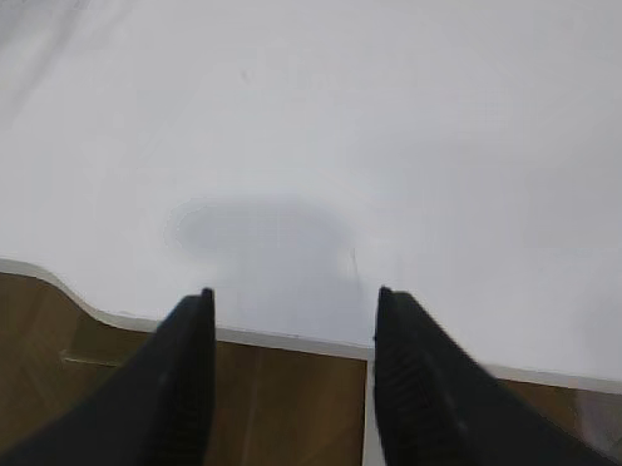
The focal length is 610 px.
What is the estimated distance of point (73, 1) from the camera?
1.528 ft

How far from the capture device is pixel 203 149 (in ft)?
1.315

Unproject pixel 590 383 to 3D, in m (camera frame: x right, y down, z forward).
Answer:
(0.154, 0.083, 0.349)

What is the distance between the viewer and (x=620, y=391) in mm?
352

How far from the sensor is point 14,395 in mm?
1089

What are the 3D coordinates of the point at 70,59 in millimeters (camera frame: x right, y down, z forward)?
(-171, -124, 433)

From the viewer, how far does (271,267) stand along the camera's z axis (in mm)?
359

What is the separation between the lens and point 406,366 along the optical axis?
0.321ft

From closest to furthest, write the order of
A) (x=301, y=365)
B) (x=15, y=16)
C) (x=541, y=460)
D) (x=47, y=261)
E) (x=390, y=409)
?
(x=541, y=460) → (x=390, y=409) → (x=47, y=261) → (x=15, y=16) → (x=301, y=365)

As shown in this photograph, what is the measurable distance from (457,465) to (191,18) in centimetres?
45.3

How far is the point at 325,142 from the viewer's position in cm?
41.4

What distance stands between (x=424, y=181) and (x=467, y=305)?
3.53 inches

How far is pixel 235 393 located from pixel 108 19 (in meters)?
0.774

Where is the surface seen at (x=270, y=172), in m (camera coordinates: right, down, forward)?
(-0.026, -0.039, 0.396)

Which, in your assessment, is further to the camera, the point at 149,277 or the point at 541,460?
the point at 149,277

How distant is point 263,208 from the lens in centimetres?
38.1

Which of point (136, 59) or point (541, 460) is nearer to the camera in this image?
point (541, 460)

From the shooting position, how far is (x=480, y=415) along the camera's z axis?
7.9 centimetres

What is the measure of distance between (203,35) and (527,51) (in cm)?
25.3

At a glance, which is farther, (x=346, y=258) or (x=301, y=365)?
(x=301, y=365)

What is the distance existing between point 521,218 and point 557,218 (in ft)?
0.079

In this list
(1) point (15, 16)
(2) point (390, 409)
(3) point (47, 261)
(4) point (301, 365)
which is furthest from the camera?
(4) point (301, 365)

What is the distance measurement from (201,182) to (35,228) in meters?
0.100
